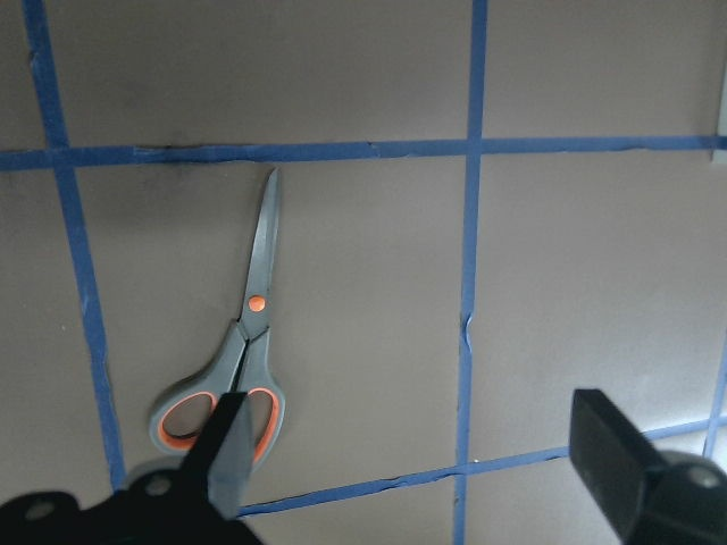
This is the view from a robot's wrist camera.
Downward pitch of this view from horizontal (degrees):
69 deg
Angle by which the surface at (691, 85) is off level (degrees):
0 deg
